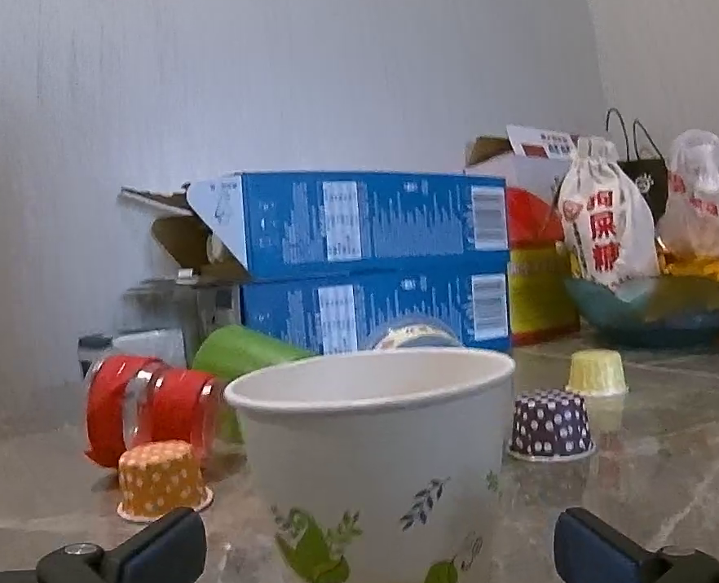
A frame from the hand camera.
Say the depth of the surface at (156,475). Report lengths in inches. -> 10.0
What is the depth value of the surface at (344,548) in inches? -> 4.7
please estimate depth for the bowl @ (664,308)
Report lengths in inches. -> 21.7
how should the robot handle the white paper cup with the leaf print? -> grip it gently by the sides so the thin paper doesn't get crushed.
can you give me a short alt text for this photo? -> gripper facing a leaf-print paper cup on a cluttered surface
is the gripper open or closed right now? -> it's open, with its two fingers spread well apart.
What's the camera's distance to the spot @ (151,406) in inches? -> 12.1
